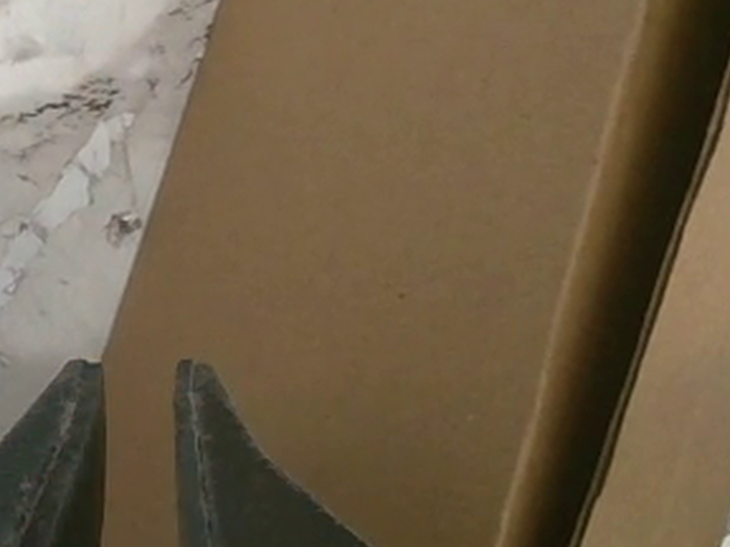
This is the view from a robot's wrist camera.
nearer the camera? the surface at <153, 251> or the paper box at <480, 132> The paper box at <480, 132> is nearer the lens.
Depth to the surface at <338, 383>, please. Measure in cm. I'd say 15.7 centimeters.
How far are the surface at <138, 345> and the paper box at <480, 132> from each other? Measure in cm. The distance is about 7.4 centimeters.
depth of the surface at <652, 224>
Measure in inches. Somewhere near 5.7 inches.
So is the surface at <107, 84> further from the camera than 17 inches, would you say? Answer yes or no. No.
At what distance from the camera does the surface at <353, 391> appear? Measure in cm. Depth: 15.5 centimeters.
